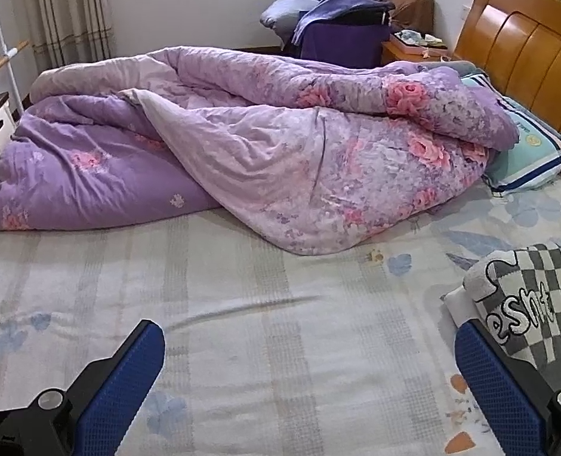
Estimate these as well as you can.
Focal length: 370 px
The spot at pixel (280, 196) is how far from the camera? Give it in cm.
87.2 cm
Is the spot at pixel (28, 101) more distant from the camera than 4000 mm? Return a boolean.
False
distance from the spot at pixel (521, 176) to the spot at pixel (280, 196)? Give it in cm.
75.7 cm
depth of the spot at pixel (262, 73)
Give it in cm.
111.8 cm
